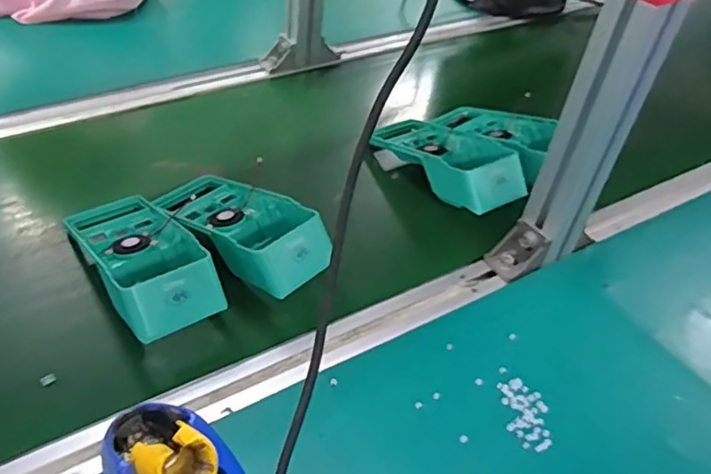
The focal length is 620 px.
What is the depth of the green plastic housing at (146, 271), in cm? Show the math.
Opposite edges: (112, 202), (190, 326)
Actual span ≈ 12.8 cm
Span in the image = √((190 − 112)² + (326 − 202)²) = 146 px
Depth = focal length × actual span / span in the image = 620 × 12.8 / 146 = 54.4 cm
